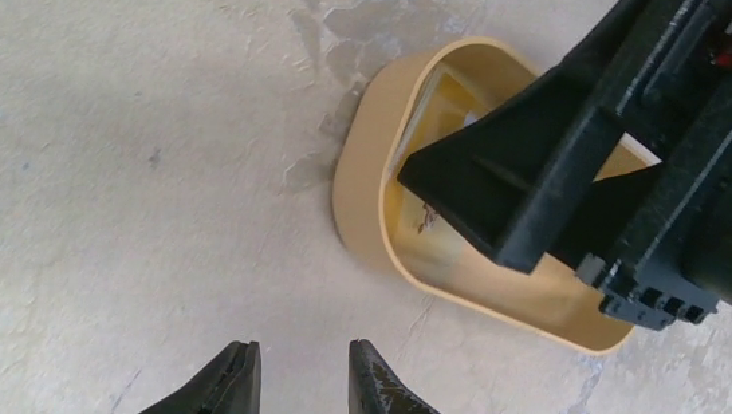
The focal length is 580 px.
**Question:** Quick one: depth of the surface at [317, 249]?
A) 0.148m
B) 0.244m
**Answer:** B

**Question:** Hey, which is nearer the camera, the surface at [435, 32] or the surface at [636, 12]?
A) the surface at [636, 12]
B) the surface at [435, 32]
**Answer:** A

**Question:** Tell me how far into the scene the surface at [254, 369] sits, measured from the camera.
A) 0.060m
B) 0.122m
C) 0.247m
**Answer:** B

